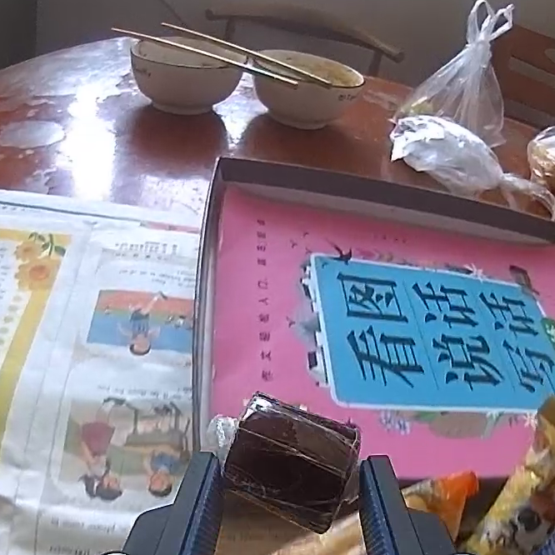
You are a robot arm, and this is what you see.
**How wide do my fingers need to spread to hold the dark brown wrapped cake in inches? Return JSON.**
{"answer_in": 1.2}

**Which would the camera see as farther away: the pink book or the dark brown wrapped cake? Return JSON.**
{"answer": "pink book"}

